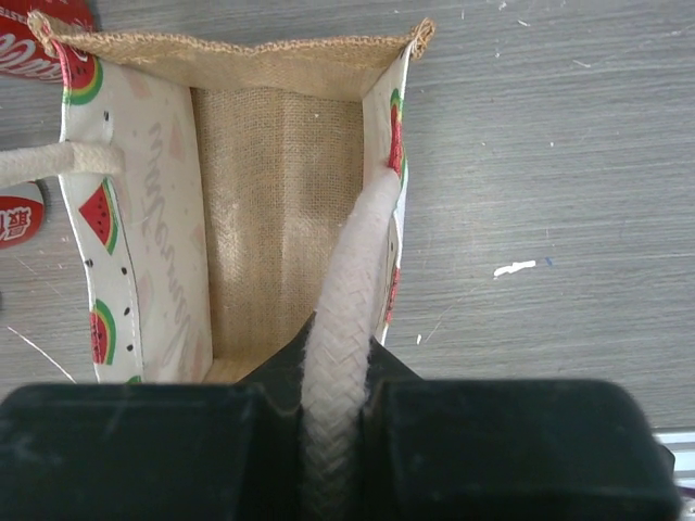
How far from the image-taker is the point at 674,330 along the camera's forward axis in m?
0.334

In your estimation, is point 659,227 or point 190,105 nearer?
point 190,105

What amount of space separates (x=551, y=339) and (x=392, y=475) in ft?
1.153

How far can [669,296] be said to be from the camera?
0.326 m

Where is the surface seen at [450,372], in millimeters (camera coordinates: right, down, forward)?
(89, 88, 348)

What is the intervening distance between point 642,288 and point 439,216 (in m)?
0.169

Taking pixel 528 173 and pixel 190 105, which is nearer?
pixel 190 105

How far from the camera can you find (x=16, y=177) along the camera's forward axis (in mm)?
136

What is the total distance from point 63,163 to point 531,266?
29.9cm

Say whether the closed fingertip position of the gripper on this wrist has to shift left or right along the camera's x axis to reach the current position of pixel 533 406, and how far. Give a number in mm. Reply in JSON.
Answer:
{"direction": "right", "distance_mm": 17}

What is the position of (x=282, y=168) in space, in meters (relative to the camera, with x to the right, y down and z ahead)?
(-0.040, -0.066, 0.293)

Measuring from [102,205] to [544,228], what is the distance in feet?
0.932

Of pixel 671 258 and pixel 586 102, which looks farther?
pixel 671 258

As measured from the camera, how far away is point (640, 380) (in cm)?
34.7

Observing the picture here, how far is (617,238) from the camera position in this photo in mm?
314

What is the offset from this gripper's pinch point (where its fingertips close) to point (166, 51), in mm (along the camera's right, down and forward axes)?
(-67, -102, 17)

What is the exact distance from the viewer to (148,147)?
216 millimetres

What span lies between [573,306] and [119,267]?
0.315m

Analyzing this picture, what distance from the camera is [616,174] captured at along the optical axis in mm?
301

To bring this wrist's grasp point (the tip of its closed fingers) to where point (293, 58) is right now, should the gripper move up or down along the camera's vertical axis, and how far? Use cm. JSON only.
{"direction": "up", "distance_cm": 10.6}

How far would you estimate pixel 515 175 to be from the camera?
302mm

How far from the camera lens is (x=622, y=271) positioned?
32.1 centimetres

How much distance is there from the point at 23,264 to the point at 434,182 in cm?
31.9

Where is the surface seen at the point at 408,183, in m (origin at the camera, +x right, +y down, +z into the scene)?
(0.048, -0.058, 0.305)

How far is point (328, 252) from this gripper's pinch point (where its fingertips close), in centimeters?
16.5
